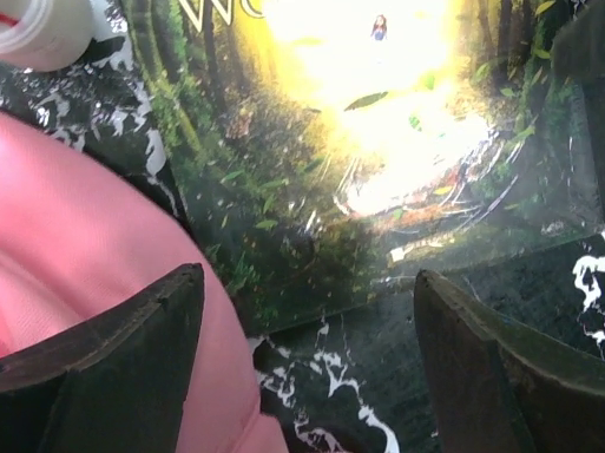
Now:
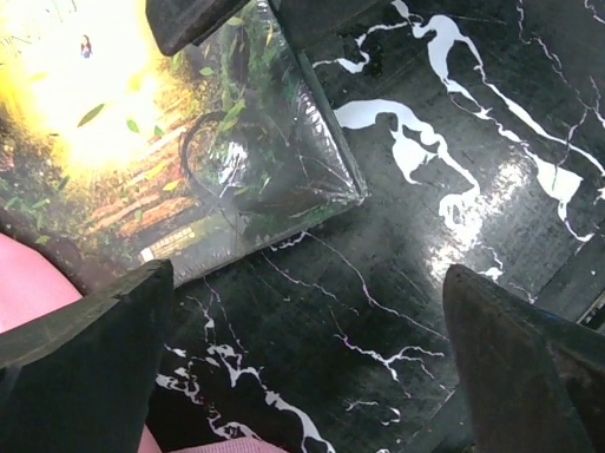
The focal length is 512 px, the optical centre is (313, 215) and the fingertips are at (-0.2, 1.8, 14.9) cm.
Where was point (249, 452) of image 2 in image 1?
out of view
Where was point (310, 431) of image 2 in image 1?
[392, 449]
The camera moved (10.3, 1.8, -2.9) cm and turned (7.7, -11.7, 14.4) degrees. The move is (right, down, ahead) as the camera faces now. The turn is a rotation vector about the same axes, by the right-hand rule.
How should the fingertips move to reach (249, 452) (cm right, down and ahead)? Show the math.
In image 1: out of view, so can't triangulate
Depth by eye ≈ 20.2 cm
Right of the camera = (x − centre x) × depth / focal length = (249 − 313) × 20.2 / 512 = -2.5 cm
Down from the camera = (y − centre y) × depth / focal length = (452 − 215) × 20.2 / 512 = 9.4 cm
Offset = (right, down, depth) − fingertips = (-2.5, 9.4, 20.2) − (-0.2, 1.8, 14.9) = (-2.3, 7.6, 5.3) cm
Would closing now pinch that exact spot? no
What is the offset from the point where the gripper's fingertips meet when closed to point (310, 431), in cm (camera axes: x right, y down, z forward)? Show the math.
In image 1: (392, 449)
Lens distortion: small
With the camera's turn undone = (392, 449) rotated by (-7.7, 11.7, -14.4) degrees = (589, 512)
Disparity in x = 589 − 310 = 279 px
Pixels from centre = 589 − 313 = 276 px
Depth = (focal length × move right − pixels from centre × move ahead) / disparity = (512 × 10.3 − 276 × (-2.9)) / 279 = (5273.6 − (-800.4)) / 279 = 6074 / 279 = 21.8 cm
Right of the camera = (x − centre x) × depth / focal length = (310 − 313) × 21.8 / 512 = -0.1 cm
Down from the camera = (y − centre y) × depth / focal length = (431 − 215) × 21.8 / 512 = 9.2 cm
Offset = (right, down, depth) − fingertips = (-0.1, 9.2, 21.8) − (-0.2, 1.8, 14.9) = (0.1, 7.4, 6.9) cm
Would closing now pinch that exact spot? no
